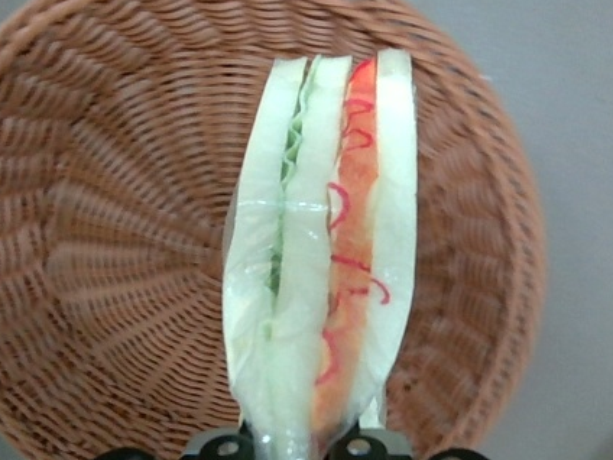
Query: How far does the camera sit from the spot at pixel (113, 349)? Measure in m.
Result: 0.326
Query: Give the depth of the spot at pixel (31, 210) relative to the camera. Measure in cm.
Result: 30.6
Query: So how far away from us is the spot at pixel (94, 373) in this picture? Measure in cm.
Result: 33.0
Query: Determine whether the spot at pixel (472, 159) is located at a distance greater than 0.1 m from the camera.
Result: Yep.
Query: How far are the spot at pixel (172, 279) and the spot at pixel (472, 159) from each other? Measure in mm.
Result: 170
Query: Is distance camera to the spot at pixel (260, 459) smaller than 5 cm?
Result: Nope.
